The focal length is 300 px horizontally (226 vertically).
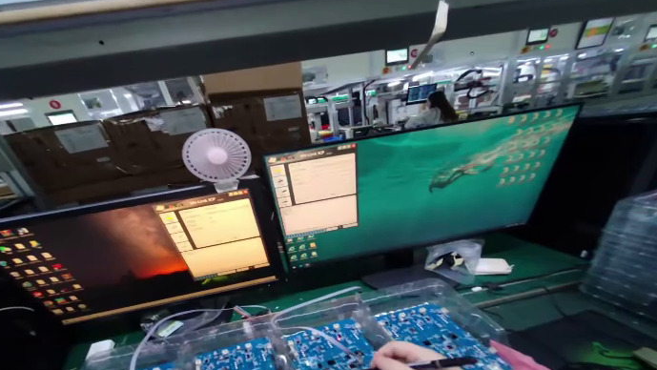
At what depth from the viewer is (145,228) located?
0.44m

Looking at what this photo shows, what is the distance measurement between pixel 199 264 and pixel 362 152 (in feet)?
1.23

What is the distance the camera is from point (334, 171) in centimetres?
51.9

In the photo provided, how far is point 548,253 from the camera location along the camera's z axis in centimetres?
78.3

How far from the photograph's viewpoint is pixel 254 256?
528 millimetres

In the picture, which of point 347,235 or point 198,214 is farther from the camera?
point 347,235

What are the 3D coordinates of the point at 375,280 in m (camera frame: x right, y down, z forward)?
(0.106, 0.274, 0.646)

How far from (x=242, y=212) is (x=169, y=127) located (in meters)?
0.46

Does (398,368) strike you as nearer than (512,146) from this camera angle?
Yes

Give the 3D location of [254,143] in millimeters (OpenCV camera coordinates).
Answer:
(-207, -147, 874)

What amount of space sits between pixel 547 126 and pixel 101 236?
76.9 cm

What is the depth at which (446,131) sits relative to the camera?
0.56 m

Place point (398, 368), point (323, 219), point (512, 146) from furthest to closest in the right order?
1. point (512, 146)
2. point (323, 219)
3. point (398, 368)

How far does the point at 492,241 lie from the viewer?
87.0 centimetres

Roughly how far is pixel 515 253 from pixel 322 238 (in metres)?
0.53

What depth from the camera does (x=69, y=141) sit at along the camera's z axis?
2.365 ft

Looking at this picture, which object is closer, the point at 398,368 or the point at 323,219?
the point at 398,368

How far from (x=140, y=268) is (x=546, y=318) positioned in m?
0.73

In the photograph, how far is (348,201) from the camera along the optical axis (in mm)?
552

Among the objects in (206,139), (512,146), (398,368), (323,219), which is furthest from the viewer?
(512,146)

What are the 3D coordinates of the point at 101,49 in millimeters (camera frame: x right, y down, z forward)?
(-288, -222, 410)

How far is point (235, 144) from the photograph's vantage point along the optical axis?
1.444 ft

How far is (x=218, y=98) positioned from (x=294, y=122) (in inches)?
8.34
